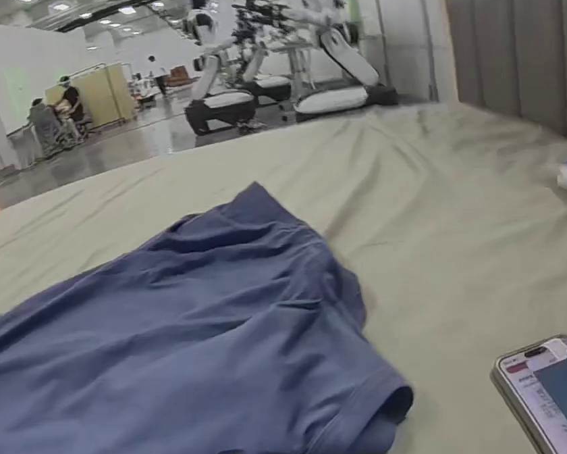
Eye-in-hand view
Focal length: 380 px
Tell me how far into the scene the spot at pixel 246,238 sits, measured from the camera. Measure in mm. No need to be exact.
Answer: Roughly 421 mm.
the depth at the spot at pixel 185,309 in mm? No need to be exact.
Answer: Roughly 332 mm.
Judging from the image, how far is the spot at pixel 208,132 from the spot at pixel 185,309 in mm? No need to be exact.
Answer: Roughly 3852 mm.
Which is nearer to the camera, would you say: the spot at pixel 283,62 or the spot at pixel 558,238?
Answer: The spot at pixel 558,238.
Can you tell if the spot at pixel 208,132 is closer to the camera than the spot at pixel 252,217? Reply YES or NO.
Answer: NO.
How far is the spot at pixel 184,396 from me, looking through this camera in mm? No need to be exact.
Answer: Roughly 220 mm.
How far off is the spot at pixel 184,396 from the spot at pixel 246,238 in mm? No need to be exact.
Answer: Roughly 222 mm.
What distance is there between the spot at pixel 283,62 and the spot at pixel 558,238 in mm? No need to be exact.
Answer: Roughly 5542 mm.
